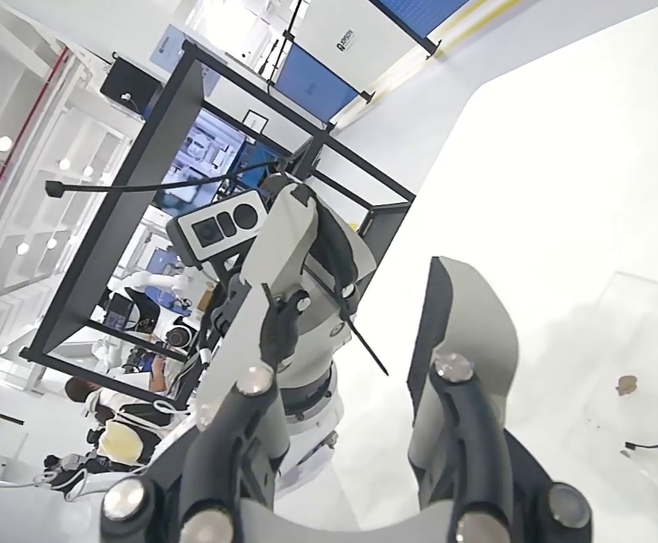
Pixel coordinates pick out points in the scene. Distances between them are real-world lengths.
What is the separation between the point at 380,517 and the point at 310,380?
0.688 ft

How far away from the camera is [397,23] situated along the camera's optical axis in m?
2.44

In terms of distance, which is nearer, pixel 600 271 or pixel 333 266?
pixel 333 266

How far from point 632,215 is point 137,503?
338mm

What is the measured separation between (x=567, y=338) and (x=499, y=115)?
354 millimetres

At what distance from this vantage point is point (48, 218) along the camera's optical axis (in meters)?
4.60

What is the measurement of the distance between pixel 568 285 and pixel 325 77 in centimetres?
347.4

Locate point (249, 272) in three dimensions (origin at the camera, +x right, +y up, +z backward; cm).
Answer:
(-3.4, -0.1, -17.1)

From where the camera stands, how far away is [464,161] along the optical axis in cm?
51.7

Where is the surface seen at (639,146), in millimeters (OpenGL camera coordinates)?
(259, 104, -279)

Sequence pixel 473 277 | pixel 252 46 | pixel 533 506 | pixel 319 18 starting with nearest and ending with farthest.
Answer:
1. pixel 533 506
2. pixel 473 277
3. pixel 319 18
4. pixel 252 46

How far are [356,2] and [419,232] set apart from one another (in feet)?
8.34

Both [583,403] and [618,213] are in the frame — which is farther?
[618,213]

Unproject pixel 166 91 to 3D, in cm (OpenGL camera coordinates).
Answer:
(-33.9, 37.3, -79.4)

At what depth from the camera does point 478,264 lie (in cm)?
39.7

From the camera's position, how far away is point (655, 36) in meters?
0.31

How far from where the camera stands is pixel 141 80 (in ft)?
9.68

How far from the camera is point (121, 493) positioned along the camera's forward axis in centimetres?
7.2

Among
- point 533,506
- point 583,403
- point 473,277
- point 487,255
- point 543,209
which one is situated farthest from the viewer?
point 487,255

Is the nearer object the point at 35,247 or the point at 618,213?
the point at 618,213

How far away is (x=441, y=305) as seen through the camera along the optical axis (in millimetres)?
96

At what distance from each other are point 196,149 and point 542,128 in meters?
3.23

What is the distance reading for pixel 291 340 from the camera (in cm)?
19.1
